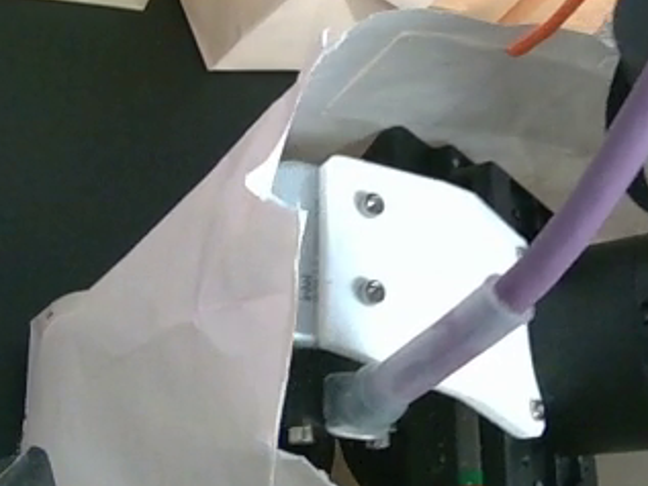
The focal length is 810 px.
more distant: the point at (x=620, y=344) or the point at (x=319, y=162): the point at (x=319, y=162)
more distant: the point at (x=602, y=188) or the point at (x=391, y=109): the point at (x=391, y=109)
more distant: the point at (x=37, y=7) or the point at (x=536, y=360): the point at (x=37, y=7)
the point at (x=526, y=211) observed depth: 22.7 cm
